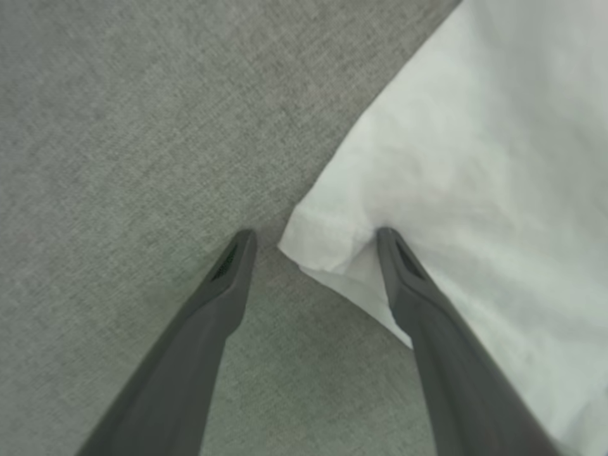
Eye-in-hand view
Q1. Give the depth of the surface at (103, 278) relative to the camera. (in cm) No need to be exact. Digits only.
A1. 10

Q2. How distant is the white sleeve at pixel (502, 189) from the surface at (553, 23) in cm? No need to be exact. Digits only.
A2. 4

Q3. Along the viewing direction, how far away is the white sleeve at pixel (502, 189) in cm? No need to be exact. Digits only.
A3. 8

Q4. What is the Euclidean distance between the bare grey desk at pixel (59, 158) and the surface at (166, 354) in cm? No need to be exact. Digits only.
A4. 7

